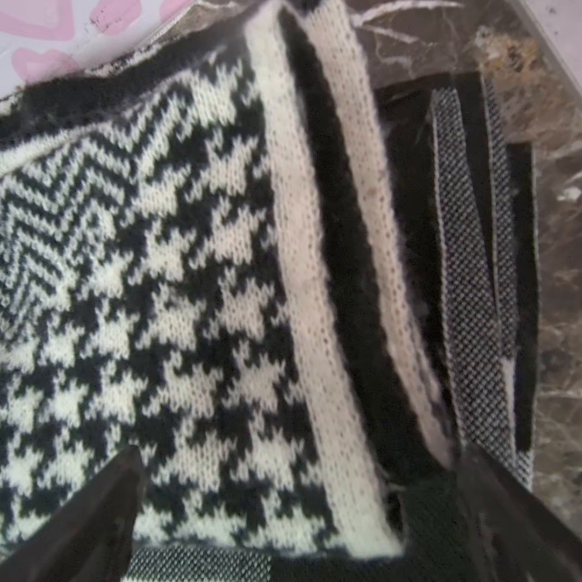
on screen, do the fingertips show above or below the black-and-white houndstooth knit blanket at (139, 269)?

below

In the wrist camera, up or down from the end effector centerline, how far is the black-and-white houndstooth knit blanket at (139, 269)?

up by 2.9cm

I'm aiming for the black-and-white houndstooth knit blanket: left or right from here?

left

